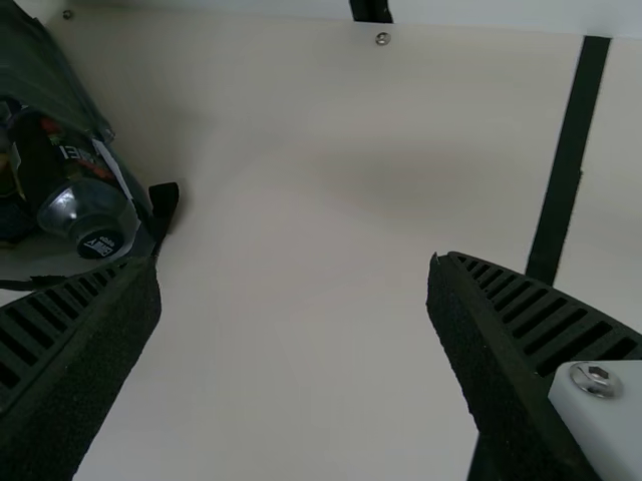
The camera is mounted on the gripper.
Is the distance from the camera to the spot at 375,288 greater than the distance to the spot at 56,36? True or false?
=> false
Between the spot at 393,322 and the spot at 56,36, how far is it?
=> It's about 55 cm.
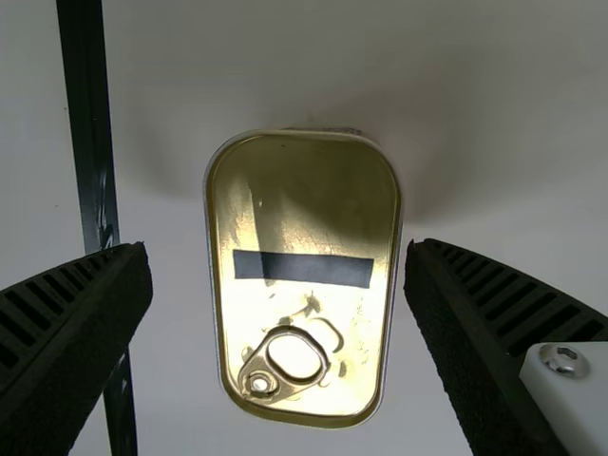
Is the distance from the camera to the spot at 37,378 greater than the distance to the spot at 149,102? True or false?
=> false
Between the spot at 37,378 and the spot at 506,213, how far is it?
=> It's about 15 cm.
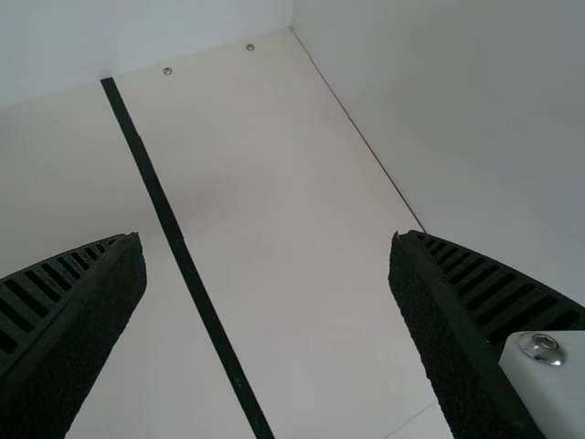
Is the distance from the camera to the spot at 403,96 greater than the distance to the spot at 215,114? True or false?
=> false
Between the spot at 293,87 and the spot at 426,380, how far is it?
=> It's about 46 cm.
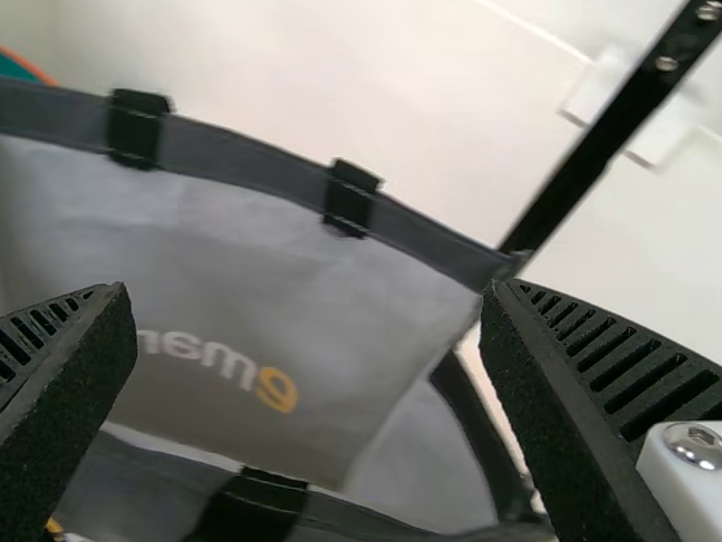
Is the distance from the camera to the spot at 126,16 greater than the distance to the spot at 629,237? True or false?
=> true
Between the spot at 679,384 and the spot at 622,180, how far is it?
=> It's about 49 cm.
